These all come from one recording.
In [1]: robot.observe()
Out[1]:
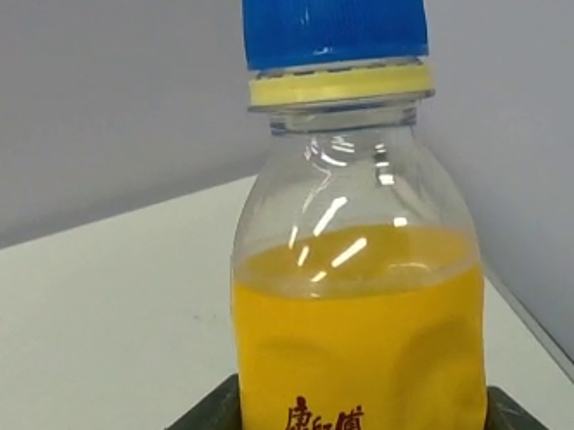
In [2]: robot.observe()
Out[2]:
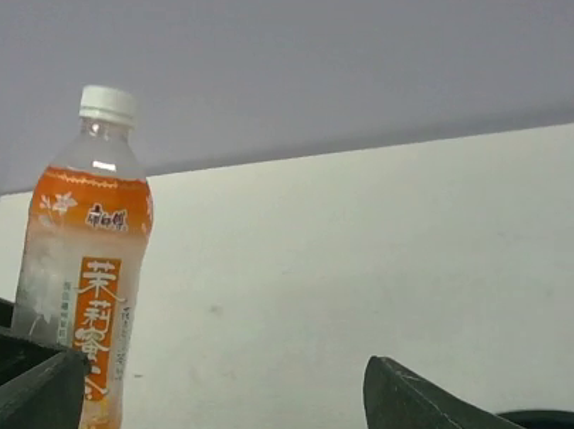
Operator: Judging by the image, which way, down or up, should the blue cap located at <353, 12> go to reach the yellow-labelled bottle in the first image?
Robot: Down
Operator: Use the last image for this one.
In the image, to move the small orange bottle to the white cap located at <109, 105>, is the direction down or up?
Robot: Up
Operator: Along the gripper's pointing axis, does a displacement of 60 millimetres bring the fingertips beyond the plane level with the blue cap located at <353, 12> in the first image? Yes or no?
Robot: Yes
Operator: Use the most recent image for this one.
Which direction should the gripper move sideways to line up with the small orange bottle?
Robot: Left
